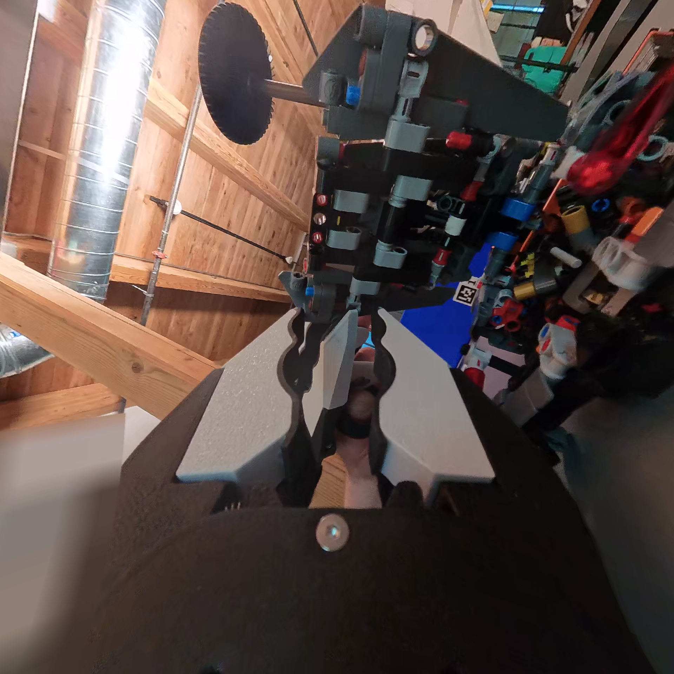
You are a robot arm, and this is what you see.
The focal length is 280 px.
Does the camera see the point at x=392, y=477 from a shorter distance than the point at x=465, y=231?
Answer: yes
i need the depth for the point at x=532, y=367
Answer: approx. 10.7 centimeters
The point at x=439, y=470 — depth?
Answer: approx. 6.4 centimeters
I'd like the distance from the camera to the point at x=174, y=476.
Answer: approx. 6.2 centimeters
